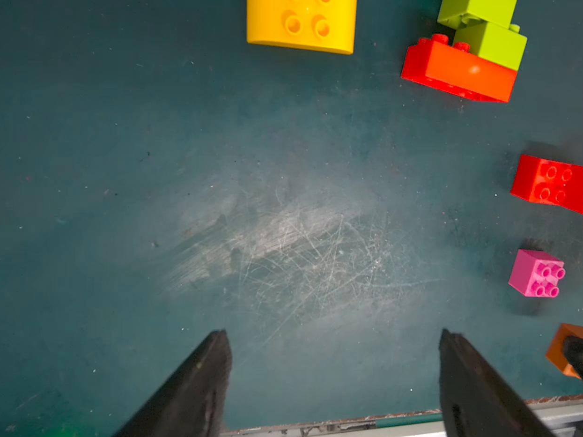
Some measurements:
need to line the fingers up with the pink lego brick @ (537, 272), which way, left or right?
Right
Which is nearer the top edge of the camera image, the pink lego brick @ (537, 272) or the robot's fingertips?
The pink lego brick @ (537, 272)
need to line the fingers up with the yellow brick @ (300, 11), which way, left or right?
Left
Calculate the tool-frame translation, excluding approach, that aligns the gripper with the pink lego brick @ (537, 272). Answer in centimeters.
Right by 16.8 cm / down by 10.0 cm
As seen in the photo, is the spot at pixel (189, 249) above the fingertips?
Yes
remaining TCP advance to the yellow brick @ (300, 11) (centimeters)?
12.4 cm
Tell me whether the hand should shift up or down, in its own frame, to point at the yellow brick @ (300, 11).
Up
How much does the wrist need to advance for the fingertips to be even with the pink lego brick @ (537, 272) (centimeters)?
13.8 cm
